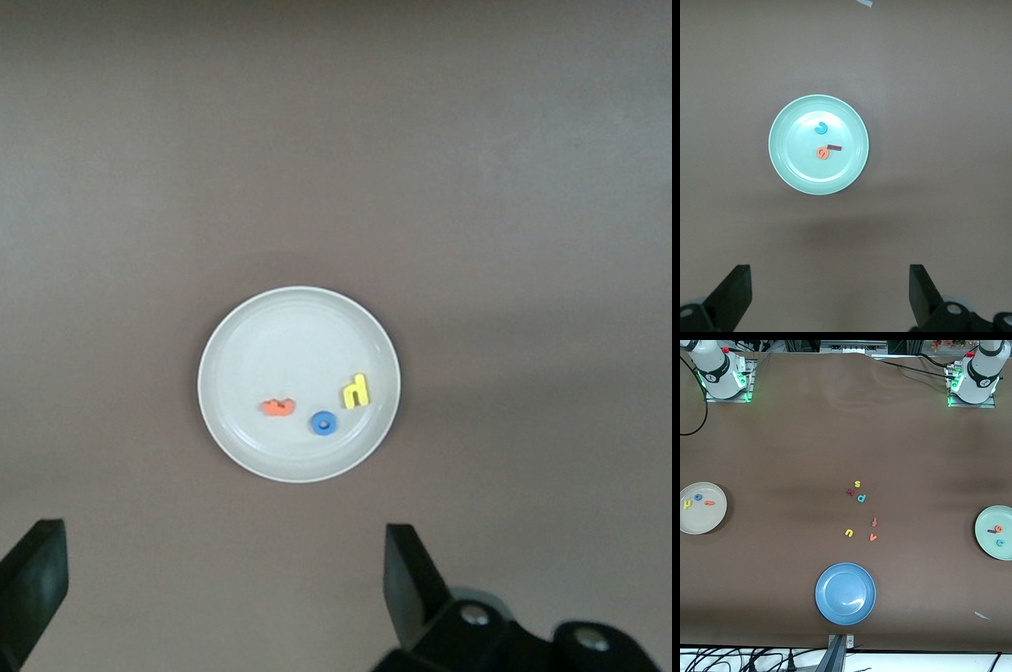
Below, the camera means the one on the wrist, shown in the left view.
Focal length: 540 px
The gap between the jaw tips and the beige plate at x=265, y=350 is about thirty-eight centimetres.
